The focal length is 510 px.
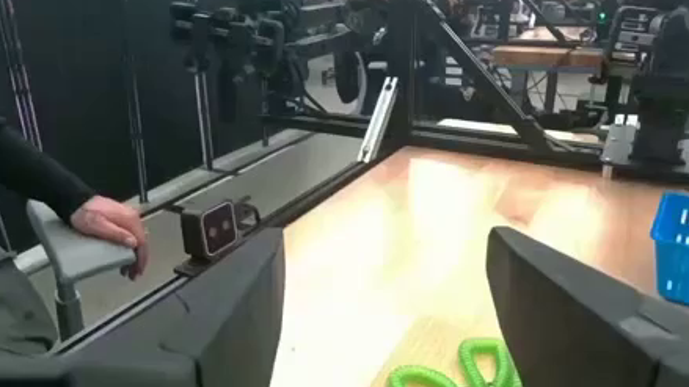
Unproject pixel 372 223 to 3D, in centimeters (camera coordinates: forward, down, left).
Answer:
(58.8, 3.4, -3.2)

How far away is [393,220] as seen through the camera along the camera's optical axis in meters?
0.60

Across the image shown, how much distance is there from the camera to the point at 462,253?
1.706 feet

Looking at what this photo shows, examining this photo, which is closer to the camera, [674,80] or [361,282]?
[361,282]

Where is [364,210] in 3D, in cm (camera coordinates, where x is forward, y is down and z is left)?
(62.2, 2.1, -2.4)

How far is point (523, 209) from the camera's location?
2.035 ft

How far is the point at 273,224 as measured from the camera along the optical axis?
0.58 m

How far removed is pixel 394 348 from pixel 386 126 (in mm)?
518

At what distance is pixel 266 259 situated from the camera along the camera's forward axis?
8.8cm

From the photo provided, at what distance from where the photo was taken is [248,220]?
538 millimetres

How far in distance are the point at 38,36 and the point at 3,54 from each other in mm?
213

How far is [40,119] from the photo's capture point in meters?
2.37

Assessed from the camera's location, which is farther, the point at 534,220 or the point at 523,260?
the point at 534,220

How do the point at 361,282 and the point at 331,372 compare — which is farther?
the point at 361,282

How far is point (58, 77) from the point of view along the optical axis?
2381mm

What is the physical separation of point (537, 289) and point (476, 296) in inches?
14.73

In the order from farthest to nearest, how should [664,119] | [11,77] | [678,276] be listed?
[11,77], [664,119], [678,276]

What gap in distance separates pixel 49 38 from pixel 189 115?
3.847 ft

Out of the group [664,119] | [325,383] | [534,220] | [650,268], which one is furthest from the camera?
[664,119]

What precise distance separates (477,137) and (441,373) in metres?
0.57

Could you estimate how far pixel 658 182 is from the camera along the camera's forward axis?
0.69 meters

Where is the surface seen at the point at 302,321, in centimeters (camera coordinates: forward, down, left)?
(41.4, 10.3, 3.4)

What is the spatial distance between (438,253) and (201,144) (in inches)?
130.24
